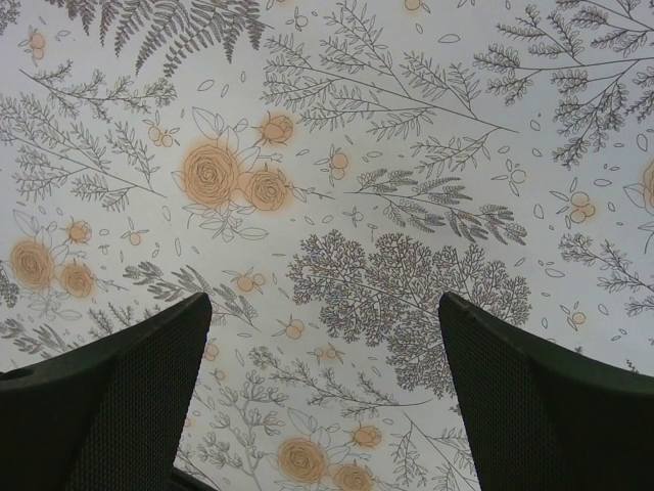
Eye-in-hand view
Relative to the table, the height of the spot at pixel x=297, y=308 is 0.0 inches.
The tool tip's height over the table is 4.5 inches.
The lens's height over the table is 10.0 inches.
